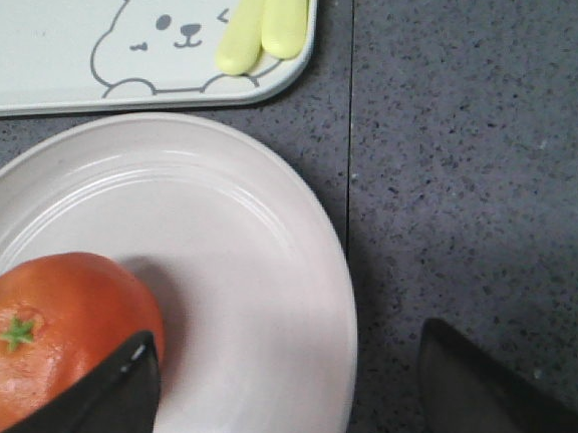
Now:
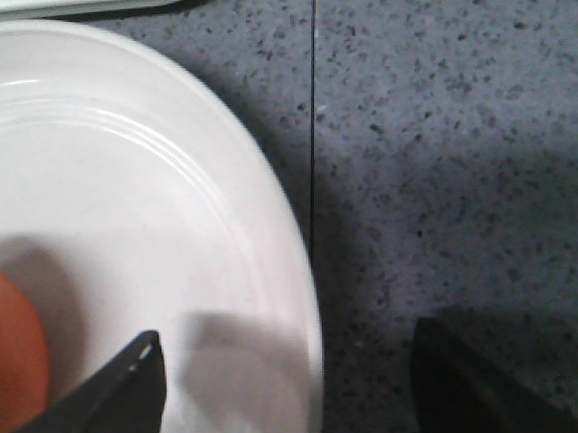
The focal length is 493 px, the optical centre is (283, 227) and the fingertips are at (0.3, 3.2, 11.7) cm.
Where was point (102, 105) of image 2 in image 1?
[203, 169]
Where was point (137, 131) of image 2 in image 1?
[227, 187]
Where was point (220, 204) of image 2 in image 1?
[285, 238]
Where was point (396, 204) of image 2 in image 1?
[406, 241]
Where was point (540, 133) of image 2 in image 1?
[504, 197]
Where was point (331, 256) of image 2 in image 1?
[360, 275]
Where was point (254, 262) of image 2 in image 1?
[308, 277]
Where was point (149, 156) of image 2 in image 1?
[234, 204]
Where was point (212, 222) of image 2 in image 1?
[278, 250]
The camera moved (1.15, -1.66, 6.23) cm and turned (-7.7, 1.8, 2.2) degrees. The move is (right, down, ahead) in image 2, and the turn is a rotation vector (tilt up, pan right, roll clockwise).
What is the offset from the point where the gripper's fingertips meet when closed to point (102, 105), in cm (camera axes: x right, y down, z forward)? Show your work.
Same point in image 1: (203, 169)
Lens distortion: small
With the camera's turn undone = (203, 169) rotated by (7.7, -1.8, -2.2) degrees = (181, 103)
Disparity in x = 181 - 102 = 79 px
Pixels from centre = 181 - 283 = -102 px
Depth = (focal length × move right - pixels from centre × move ahead) / disparity = (493 × 1.15 - (-102) × 6.23) / 79 = (566.95 - (-635.46)) / 79 = 1202.41 / 79 = 15.2 cm
Right of the camera = (x - centre x) × depth / focal length = (102 - 283) × 15.2 / 493 = -5.6 cm
Down from the camera = (y - centre y) × depth / focal length = (105 - 227) × 15.2 / 493 = -3.8 cm
From the fingertips = (right, down, depth) - fingertips = (-5.6, -3.8, 15.2) - (0.3, 3.2, 11.7) = (-5.9, -7.0, 3.5) cm
Between the fingers? no
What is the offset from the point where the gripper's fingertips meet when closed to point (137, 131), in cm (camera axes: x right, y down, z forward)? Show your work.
Same point in image 1: (227, 187)
Lens distortion: small
With the camera's turn undone = (227, 187) rotated by (7.7, -1.8, -2.2) degrees = (207, 121)
Disparity in x = 207 - 137 = 70 px
Pixels from centre = 207 - 283 = -76 px
Depth = (focal length × move right - pixels from centre × move ahead) / disparity = (493 × 1.15 - (-76) × 6.23) / 70 = (566.95 - (-473.48)) / 70 = 1040.43 / 70 = 14.9 cm
Right of the camera = (x - centre x) × depth / focal length = (137 - 283) × 14.9 / 493 = -4.4 cm
Down from the camera = (y - centre y) × depth / focal length = (131 - 227) × 14.9 / 493 = -2.9 cm
From the fingertips = (right, down, depth) - fingertips = (-4.4, -2.9, 14.9) - (0.3, 3.2, 11.7) = (-4.7, -6.1, 3.2) cm
Between the fingers? no
